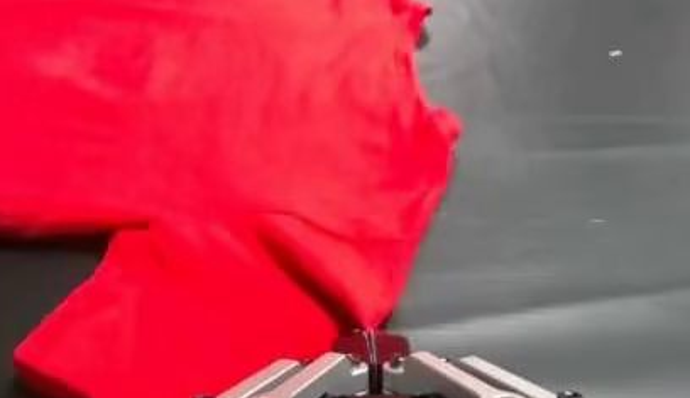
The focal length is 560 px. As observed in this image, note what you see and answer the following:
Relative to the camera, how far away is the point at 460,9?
0.538 metres

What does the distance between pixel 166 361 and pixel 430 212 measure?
163mm

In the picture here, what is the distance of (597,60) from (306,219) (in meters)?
0.318

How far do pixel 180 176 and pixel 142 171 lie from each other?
2.4 centimetres

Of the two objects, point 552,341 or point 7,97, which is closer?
point 552,341

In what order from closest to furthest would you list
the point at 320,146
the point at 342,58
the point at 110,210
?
the point at 110,210 < the point at 320,146 < the point at 342,58

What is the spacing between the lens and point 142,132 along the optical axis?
0.358 metres

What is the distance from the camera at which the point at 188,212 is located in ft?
0.987

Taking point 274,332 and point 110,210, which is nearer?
point 274,332

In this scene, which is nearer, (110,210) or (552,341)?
(552,341)

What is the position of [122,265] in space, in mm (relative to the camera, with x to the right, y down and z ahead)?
(-108, 32, 268)

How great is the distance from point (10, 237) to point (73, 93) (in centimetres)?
12.8

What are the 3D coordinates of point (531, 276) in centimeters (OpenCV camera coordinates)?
(9.8, 4.1, 29.1)

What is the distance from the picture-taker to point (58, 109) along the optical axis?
37.3 cm

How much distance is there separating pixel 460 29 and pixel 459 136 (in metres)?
0.173

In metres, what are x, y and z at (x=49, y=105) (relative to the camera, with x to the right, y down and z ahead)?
(-0.201, -0.063, 0.375)

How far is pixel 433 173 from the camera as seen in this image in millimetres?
337

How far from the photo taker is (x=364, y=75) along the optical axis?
1.352 feet

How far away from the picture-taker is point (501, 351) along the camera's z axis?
0.255 meters

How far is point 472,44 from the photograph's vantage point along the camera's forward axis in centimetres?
48.6

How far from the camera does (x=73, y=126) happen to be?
0.359 metres

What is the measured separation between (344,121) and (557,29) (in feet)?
0.855

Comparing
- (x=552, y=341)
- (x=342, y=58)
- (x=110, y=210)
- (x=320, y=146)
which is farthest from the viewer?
(x=342, y=58)
